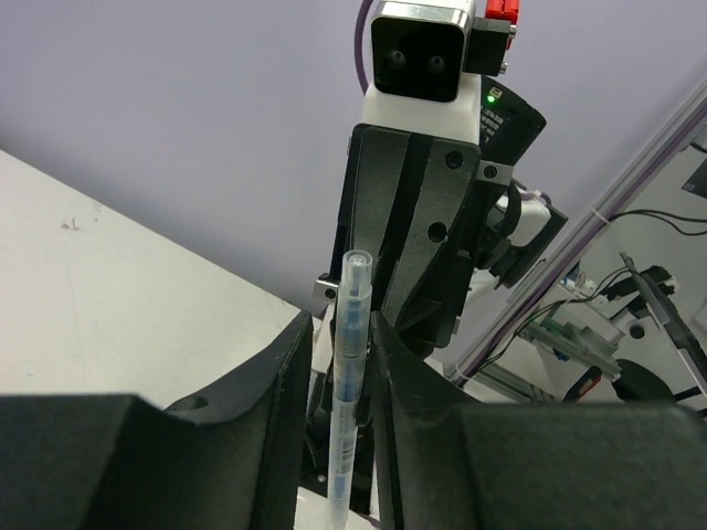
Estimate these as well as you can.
> For this image, determine the depth of the surface at column 96, row 151. In cm, please.
76.6 cm
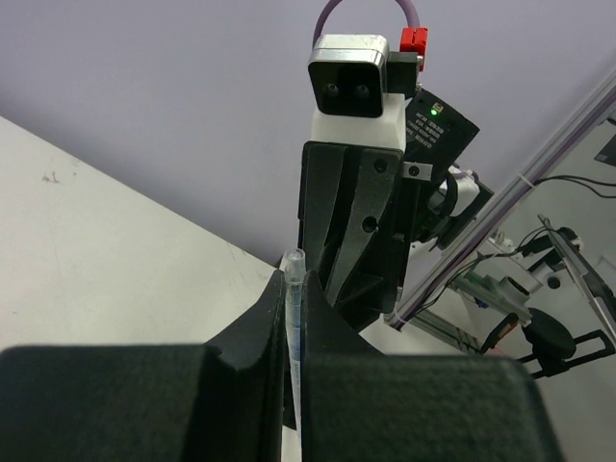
> For this image, determine the depth of the surface at column 387, row 311. In cm, please.
23.6 cm
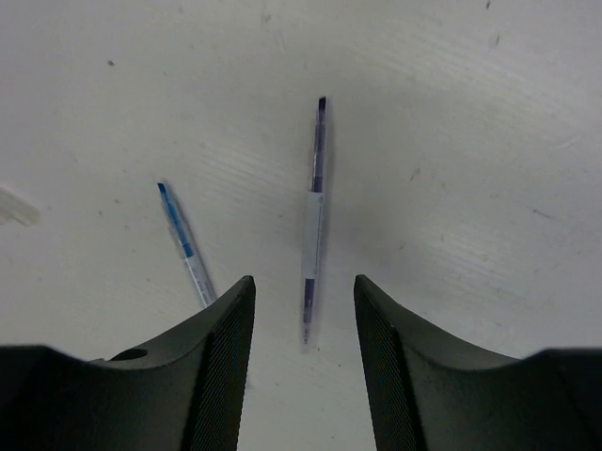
> For this image, determine the depth of the surface at column 53, row 313. In cm, please.
25.9 cm
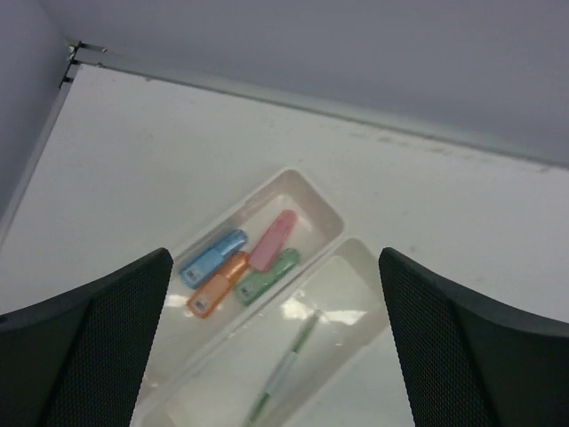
> For this image, determine the depth of the surface at column 481, row 128. In cm, please.
48.0 cm
